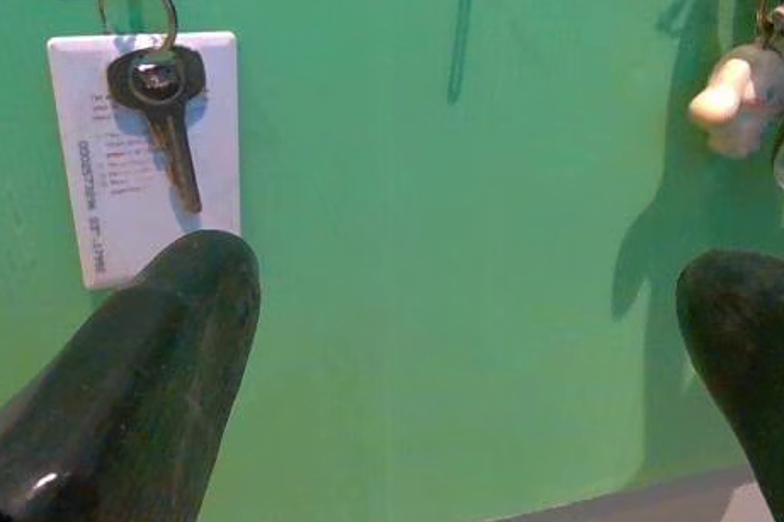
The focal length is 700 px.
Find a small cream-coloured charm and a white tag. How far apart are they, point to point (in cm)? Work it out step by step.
Small cream-coloured charm: at (747, 96), depth ≈ 24.2 cm
White tag: at (131, 215), depth ≈ 22.3 cm
Gap across the image ≈ 21.1 cm
Depth gap = 24.2 − 22.3 = 1.9 cm
Straight-line distance = √(gap across the image² + depth gap²) = √(21.1² + 1.9²) = 21.2 cm
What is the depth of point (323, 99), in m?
0.23
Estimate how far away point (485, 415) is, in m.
0.34
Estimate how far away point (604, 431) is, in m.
0.37
